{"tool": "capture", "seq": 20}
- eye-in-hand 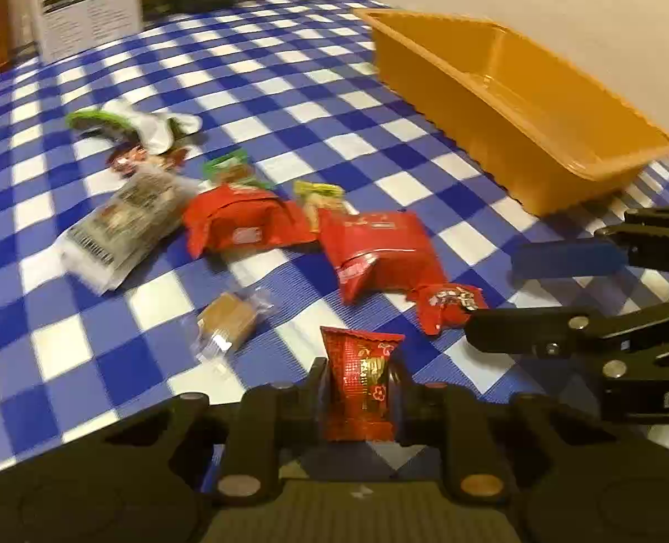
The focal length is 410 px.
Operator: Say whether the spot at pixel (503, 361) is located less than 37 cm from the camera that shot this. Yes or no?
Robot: Yes
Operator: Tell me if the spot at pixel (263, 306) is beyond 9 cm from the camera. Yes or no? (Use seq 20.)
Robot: Yes
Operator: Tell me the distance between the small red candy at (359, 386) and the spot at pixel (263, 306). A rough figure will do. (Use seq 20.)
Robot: 6 cm
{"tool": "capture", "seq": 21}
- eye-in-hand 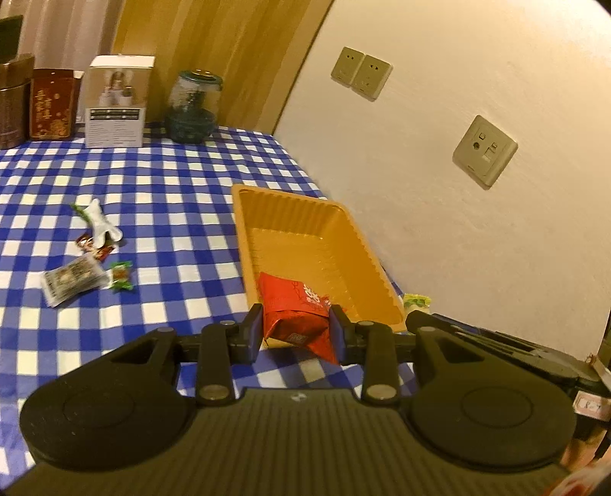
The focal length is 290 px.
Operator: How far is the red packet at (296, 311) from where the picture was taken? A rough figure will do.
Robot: 14 cm
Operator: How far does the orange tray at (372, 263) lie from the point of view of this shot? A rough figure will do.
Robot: 42 cm
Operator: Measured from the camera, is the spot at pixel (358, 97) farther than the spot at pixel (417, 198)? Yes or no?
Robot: Yes
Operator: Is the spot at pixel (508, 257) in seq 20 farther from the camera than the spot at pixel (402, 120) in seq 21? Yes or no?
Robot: No
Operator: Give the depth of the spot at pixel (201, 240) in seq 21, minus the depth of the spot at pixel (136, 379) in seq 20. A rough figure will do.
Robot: 25 cm
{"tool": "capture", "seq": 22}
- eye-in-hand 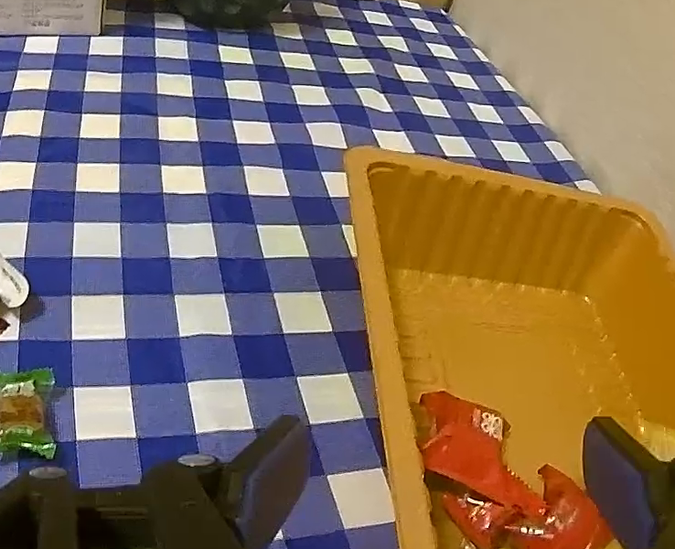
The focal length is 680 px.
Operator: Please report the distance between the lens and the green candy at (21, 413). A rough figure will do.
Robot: 26 cm
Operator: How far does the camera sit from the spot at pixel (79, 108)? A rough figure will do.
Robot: 44 cm
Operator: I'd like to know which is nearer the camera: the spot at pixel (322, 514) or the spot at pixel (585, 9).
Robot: The spot at pixel (322, 514)
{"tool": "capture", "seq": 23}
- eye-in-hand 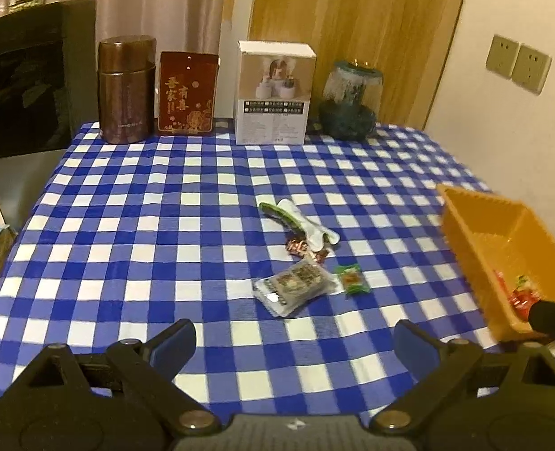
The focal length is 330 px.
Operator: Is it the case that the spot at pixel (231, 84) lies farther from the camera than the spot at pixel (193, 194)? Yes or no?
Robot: Yes
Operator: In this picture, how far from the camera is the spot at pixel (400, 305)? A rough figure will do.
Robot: 35 cm
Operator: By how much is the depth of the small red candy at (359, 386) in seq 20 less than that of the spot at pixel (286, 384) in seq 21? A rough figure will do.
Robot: 14 cm
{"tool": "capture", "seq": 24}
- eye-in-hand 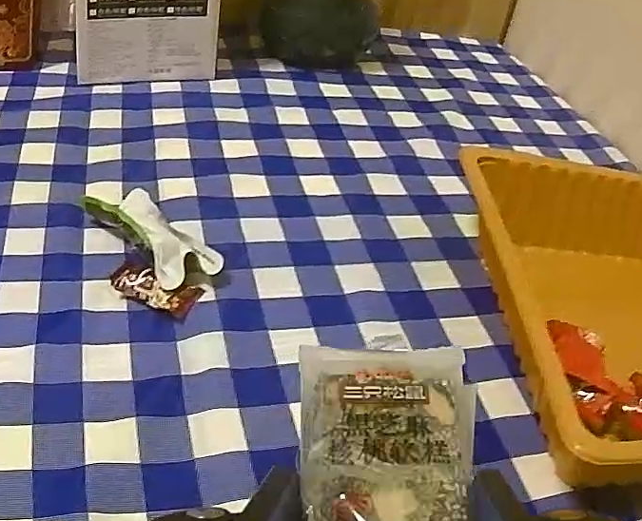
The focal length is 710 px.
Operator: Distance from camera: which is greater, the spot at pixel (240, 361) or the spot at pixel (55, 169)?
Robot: The spot at pixel (55, 169)
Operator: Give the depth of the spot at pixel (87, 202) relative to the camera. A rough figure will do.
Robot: 46 cm
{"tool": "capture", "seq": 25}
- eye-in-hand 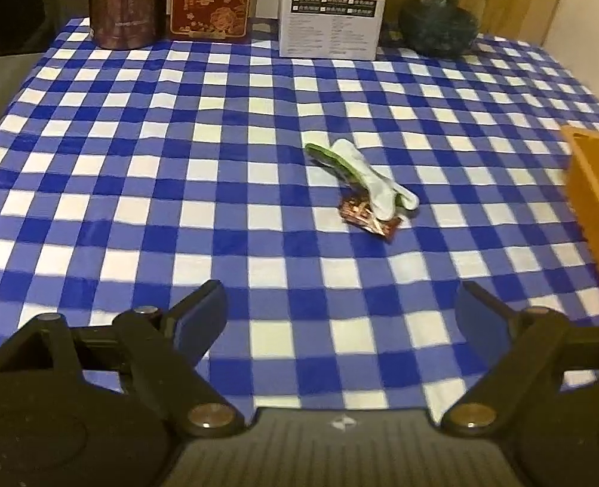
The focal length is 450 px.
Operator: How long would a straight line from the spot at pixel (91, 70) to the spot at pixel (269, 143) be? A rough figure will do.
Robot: 26 cm
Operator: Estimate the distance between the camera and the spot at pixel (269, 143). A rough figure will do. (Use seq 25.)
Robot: 43 cm
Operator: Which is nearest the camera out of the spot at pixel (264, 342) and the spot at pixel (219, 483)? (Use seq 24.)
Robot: The spot at pixel (219, 483)
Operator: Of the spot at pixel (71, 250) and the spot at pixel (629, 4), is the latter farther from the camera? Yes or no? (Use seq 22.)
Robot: Yes
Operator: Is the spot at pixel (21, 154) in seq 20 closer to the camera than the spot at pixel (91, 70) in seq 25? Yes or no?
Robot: Yes
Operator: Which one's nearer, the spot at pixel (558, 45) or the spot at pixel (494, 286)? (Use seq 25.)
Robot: The spot at pixel (494, 286)
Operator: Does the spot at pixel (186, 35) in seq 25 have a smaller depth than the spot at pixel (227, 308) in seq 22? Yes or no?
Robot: No
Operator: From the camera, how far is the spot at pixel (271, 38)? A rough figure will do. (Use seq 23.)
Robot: 62 cm
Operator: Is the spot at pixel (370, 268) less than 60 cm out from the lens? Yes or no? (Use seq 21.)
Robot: Yes
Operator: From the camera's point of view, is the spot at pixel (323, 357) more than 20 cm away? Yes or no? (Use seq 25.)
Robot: Yes
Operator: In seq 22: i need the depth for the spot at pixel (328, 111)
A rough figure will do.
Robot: 51 cm
